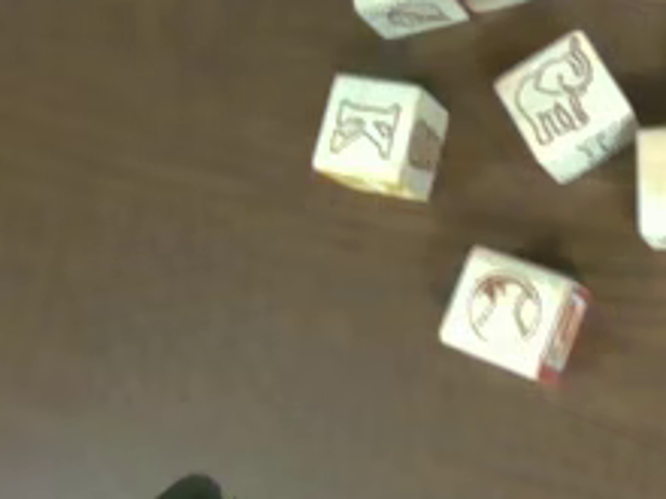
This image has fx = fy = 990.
Prompt: In this picture, how far from the camera is point x=186, y=367? In inches, please. Roughly is fine. Digits only.
Response: 14

Prompt: In this picture, how far from the camera is point x=664, y=476? In inches, please. Roughly is fine. Digits only.
Response: 11

Prompt: In this picture, how far from the camera is point x=331, y=340? In inches, please. Roughly is fine. Digits only.
Response: 13

Prompt: In this picture, how far from the camera is point x=110, y=373? In inches, please. Roughly is fine. Digits only.
Response: 14

Prompt: In this picture, how far from the camera is point x=389, y=343? In inches, please. Roughly is fine. Digits only.
Response: 13

Prompt: In this picture, how far from the camera is point x=228, y=455? In inches, please. Roughly is fine. Digits only.
Response: 13

Prompt: Depth to point x=603, y=288, please. In inches, please. Roughly is fine. Digits only.
Response: 11

Prompt: What's the straight distance from point x=331, y=340 over to point x=186, y=367? In inches, please. Roughly is fine. Digits only.
Response: 2

